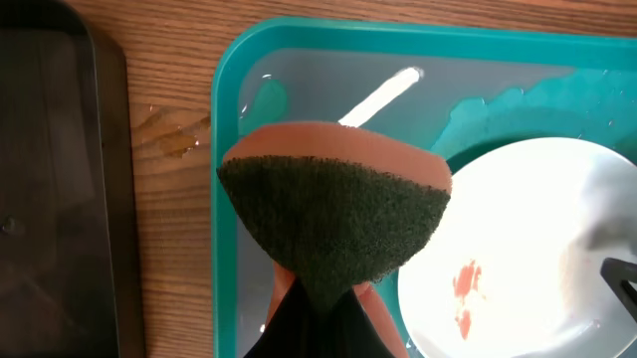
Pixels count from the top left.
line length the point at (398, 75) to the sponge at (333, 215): 0.168 metres.
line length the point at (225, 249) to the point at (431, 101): 0.172 metres.
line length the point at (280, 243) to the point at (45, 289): 0.253 metres.
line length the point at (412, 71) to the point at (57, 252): 0.276 metres.
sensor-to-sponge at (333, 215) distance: 0.071 metres.
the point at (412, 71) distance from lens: 0.211 metres.
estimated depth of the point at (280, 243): 0.076 metres.
